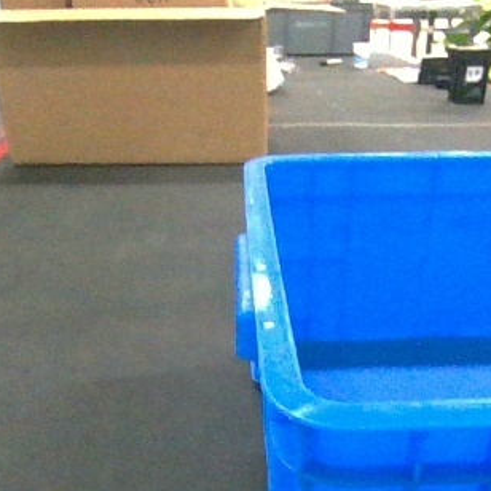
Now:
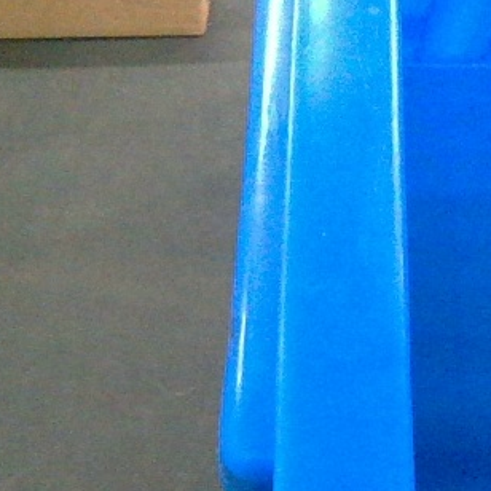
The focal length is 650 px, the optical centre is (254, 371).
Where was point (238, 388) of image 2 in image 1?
moved
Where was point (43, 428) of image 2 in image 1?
[180, 441]
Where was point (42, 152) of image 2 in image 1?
[135, 241]
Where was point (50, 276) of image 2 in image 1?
[161, 329]
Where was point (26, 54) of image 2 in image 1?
[108, 175]
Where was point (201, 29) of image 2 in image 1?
hidden
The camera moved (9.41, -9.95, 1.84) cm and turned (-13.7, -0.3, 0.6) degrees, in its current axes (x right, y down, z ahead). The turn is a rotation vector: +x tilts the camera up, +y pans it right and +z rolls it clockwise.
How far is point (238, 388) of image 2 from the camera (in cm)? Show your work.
Match in image 1: it moved, so can't triangulate
Estimated depth ≈ 7.7 cm
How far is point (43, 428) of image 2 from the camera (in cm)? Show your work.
Match in image 1: (180, 441)
Lens distortion: small
Without the rotation = (180, 441) rotated by (13.7, 0.3, -0.6) degrees = (183, 286)
Parallax in y = 286 − 428 = -142 px
Pixels from centre = 286 − 371 = -85 px
Depth = (focal length × move down − pixels from centre × move ahead) / parallax = (650 × (-9.95) − (-85) × 1.84) / (-142) = (-6467.5 − (-156.4)) / (-142) = -6311.1 / (-142) = 44.4 cm
